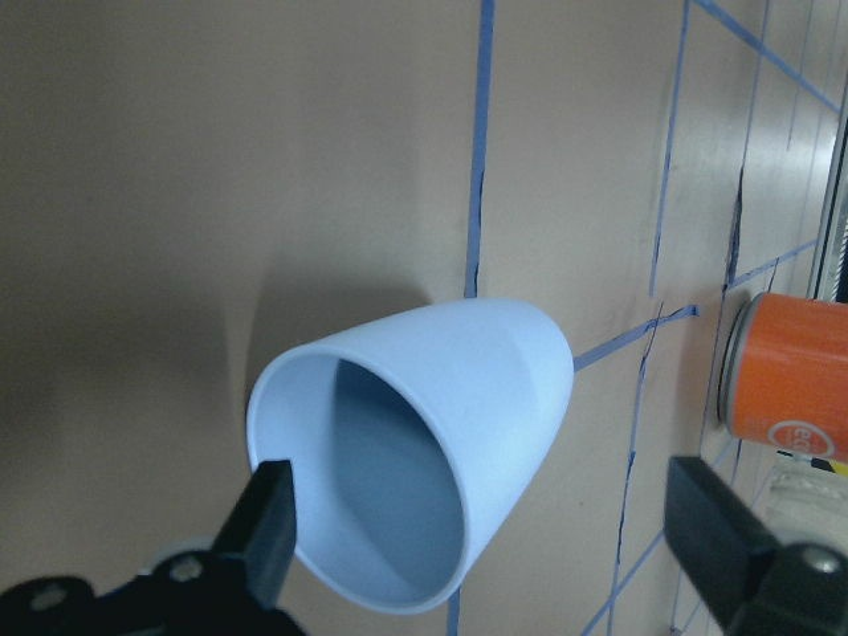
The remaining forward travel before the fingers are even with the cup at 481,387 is 1.4 centimetres.
